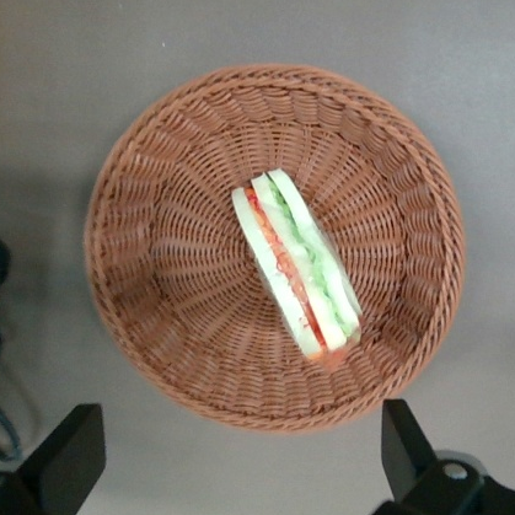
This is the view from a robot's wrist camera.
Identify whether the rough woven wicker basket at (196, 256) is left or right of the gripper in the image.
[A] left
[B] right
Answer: A
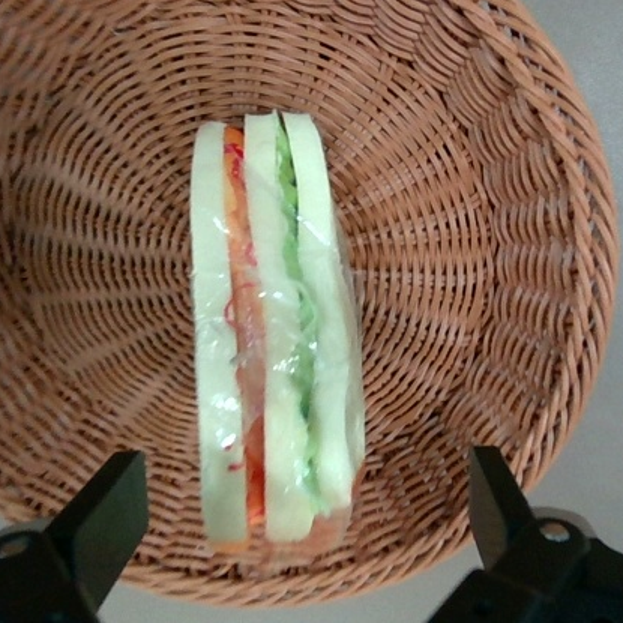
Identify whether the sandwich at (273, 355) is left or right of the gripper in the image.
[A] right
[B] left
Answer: B
